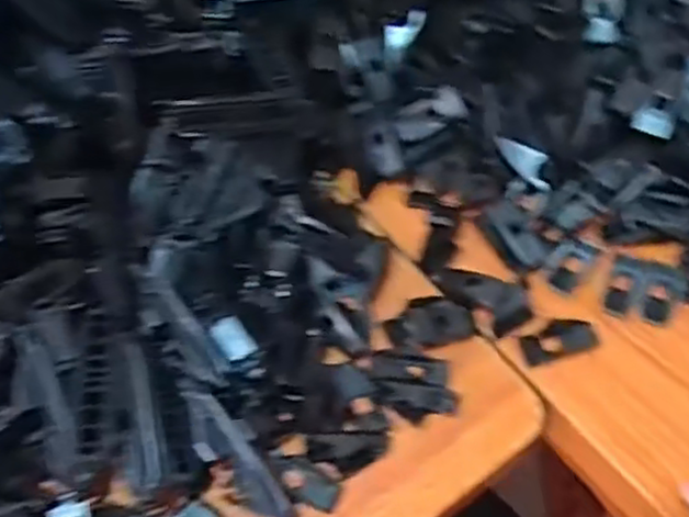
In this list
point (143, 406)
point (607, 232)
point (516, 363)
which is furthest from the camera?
point (607, 232)

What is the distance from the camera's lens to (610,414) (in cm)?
40.1

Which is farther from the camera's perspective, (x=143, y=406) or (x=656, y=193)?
(x=656, y=193)

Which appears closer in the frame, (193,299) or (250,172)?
(193,299)

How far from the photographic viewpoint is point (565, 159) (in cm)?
46.5

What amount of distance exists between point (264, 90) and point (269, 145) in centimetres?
3.2

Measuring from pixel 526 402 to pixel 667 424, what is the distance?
0.235 feet

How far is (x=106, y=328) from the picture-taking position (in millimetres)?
376

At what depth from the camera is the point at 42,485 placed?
0.372 meters

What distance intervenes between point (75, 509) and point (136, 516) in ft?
0.095

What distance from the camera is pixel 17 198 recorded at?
388 millimetres

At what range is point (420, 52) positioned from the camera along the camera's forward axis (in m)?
0.493

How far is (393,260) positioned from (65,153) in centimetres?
19.1

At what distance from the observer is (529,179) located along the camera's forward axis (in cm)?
45.9

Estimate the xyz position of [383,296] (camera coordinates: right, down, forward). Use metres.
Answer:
(0.021, 0.021, 0.432)

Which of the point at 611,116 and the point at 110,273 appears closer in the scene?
the point at 110,273

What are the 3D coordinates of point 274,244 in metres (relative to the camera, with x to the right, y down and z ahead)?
(-0.036, -0.007, 0.409)

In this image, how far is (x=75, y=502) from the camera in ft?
1.123

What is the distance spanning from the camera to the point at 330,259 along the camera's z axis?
0.423m

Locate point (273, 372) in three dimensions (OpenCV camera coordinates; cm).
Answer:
(-3.4, 5.5, 37.7)

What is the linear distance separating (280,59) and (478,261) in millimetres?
163

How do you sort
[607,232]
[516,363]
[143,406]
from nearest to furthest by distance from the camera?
1. [143,406]
2. [516,363]
3. [607,232]

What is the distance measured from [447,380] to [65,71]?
0.790ft
